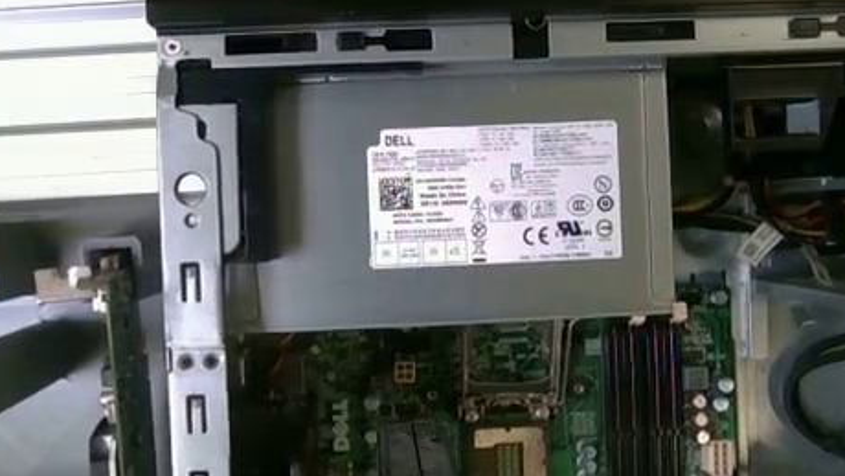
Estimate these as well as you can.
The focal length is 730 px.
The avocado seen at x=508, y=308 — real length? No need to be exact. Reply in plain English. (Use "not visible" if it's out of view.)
not visible

